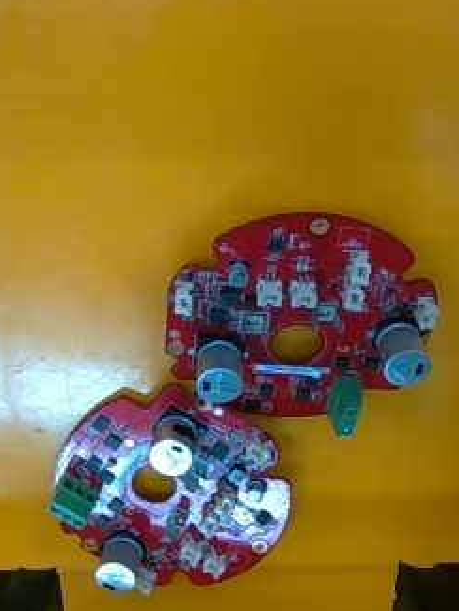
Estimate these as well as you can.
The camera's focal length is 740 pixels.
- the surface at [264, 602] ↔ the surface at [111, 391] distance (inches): 4.6
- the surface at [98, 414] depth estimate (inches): 11.0
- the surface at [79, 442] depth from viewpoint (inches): 11.2
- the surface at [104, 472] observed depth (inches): 11.3
